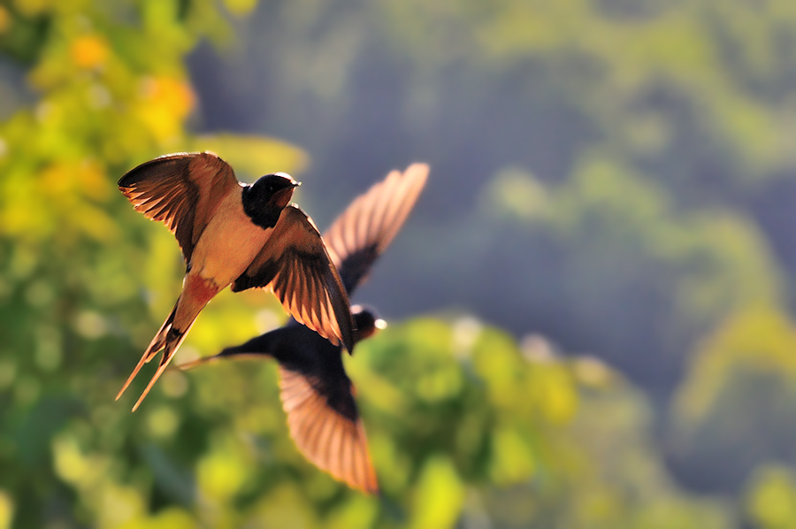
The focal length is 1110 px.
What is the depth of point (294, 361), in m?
0.631
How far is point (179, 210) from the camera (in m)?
0.539
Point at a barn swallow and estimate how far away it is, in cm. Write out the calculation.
Pixel: (321, 357)
Opposite edges: (305, 456), (393, 172)
Apparent size = √((393 - 305)² + (456 - 172)²) = 297 px
Actual size ≈ 17.5 cm
Distance = focal length · actual size / apparent size = 1110 · 17.5 / 297 = 65.4 cm
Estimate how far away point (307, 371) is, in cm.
64.4
